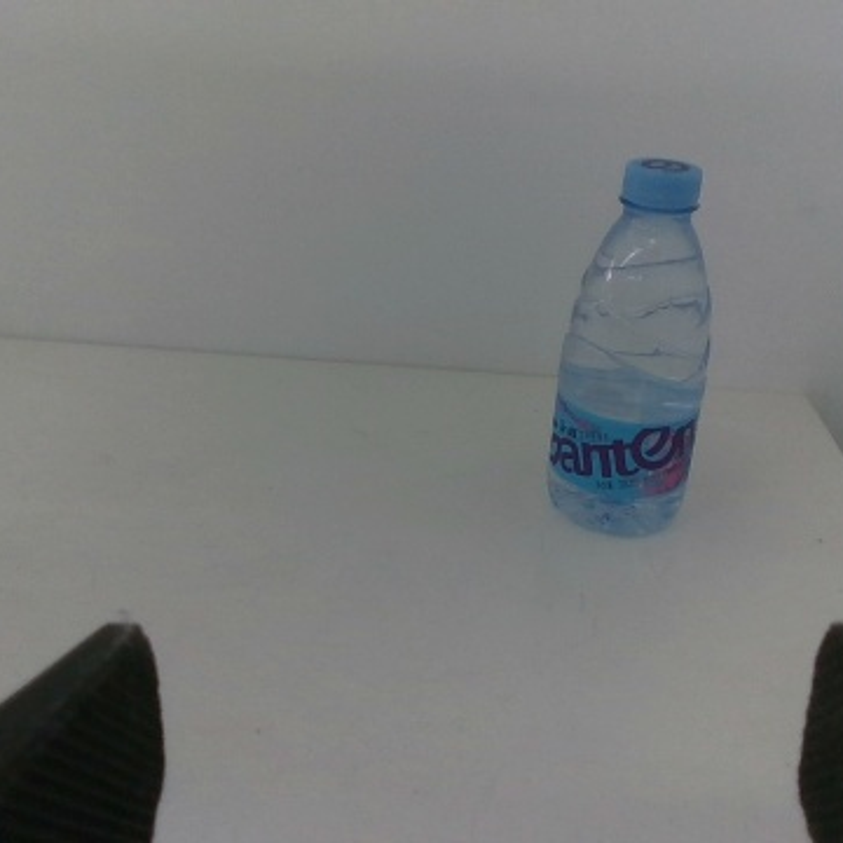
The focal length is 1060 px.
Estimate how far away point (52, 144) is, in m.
0.607
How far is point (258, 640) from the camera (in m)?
0.409
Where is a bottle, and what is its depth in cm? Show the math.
Pixel: (633, 361)
Edges: (609, 533), (663, 160)
Size in pixels = sqrt((663 - 609)^2 + (533 - 160)^2) = 377 px
True size: about 16.7 cm
Distance = focal length * true size / size in pixels = 1060 * 16.7 / 377 = 47.0 cm
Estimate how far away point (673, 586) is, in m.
0.465
